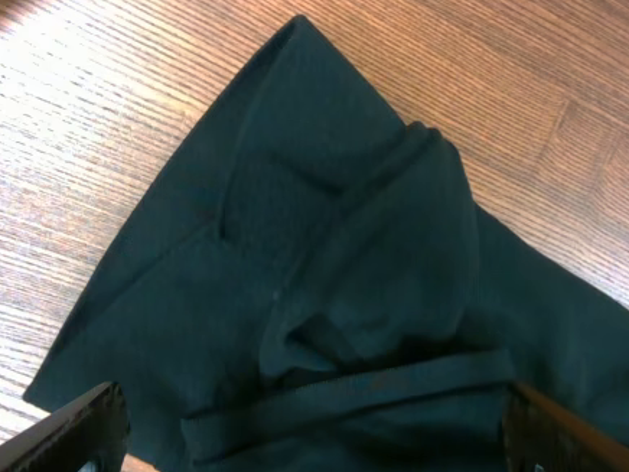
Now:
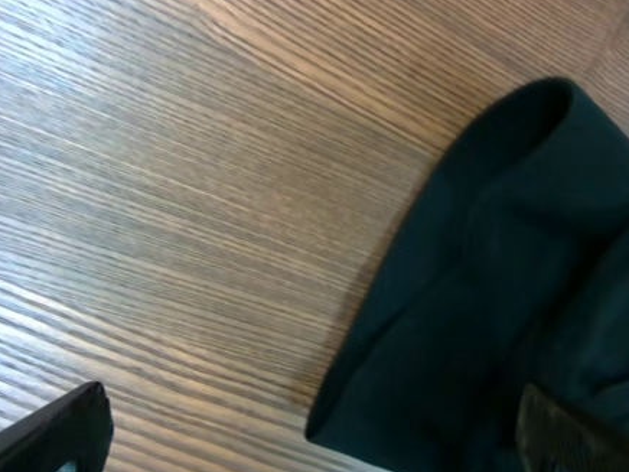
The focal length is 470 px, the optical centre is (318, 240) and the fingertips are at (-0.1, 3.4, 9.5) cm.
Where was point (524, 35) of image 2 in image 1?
[479, 127]
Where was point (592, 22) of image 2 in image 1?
[539, 114]
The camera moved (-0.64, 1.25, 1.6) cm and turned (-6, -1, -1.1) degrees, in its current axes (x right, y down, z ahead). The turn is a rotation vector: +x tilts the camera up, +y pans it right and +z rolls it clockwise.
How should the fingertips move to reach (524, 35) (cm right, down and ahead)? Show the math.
In image 1: (479, 127)
Lens distortion: small
With the camera's turn undone = (479, 127) rotated by (6, 1, 1.1) degrees = (496, 76)
Disparity in y = 76 - 35 = 41 px
Pixels from centre = 76 - 240 = -164 px
Depth = (focal length × move down - pixels from centre × move ahead) / disparity = (470 × 1.25 - (-164) × 1.6) / 41 = (587.5 - (-262.4)) / 41 = 849.9 / 41 = 20.7 cm
Right of the camera = (x - centre x) × depth / focal length = (524 - 318) × 20.7 / 470 = 9.1 cm
Down from the camera = (y - centre y) × depth / focal length = (35 - 240) × 20.7 / 470 = -9.0 cm
Offset = (right, down, depth) - fingertips = (9.1, -9.0, 20.7) - (-0.1, 3.4, 9.5) = (9.2, -12.4, 11.2) cm
Is that point where the fingertips would close? no
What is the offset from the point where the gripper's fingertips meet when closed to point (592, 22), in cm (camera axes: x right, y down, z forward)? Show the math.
In image 1: (539, 114)
Lens distortion: small
With the camera's turn undone = (539, 114) rotated by (6, 1, 1.1) degrees = (560, 63)
Disparity in y = 63 - 22 = 41 px
Pixels from centre = 63 - 240 = -177 px
Depth = (focal length × move down - pixels from centre × move ahead) / disparity = (470 × 1.25 - (-177) × 1.6) / 41 = (587.5 - (-283.2)) / 41 = 870.7 / 41 = 21.2 cm
Right of the camera ≈ 12.5 cm
Down from the camera ≈ -10.0 cm
Offset = (right, down, depth) - fingertips = (12.5, -10.0, 21.2) - (-0.1, 3.4, 9.5) = (12.6, -13.4, 11.7) cm
Is that point where the fingertips would close? no
